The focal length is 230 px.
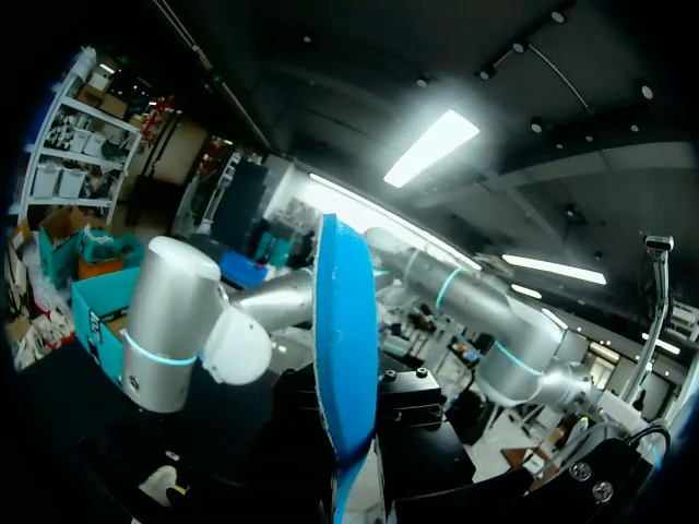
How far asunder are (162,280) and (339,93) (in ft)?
10.697

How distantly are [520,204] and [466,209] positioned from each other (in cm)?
135.7

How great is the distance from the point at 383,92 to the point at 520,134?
1580mm

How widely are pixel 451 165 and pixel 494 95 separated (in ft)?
4.928

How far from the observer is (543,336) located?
0.969 ft

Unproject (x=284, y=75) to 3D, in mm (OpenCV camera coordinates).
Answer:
(-1030, -2770, 2341)

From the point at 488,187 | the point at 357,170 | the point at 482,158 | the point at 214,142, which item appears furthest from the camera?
the point at 357,170

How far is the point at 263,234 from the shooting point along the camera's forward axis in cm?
197.5

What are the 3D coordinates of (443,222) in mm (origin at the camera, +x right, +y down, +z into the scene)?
(1878, -983, 4628)

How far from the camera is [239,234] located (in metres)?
1.768

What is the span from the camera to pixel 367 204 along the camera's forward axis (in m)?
4.677

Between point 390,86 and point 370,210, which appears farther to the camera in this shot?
point 370,210

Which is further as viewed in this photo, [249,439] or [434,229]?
[434,229]

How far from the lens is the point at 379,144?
321.5cm

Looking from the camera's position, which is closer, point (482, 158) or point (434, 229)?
point (482, 158)

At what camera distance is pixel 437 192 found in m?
3.612

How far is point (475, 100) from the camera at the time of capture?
1561mm

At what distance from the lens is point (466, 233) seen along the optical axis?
465.2 cm

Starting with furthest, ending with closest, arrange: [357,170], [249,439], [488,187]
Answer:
1. [357,170]
2. [488,187]
3. [249,439]

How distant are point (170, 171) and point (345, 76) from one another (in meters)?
3.163

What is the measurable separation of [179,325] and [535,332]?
0.507 metres

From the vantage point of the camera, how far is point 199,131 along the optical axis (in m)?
2.837

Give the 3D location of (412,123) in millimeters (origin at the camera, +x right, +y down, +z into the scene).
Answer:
(700, -1797, 2414)
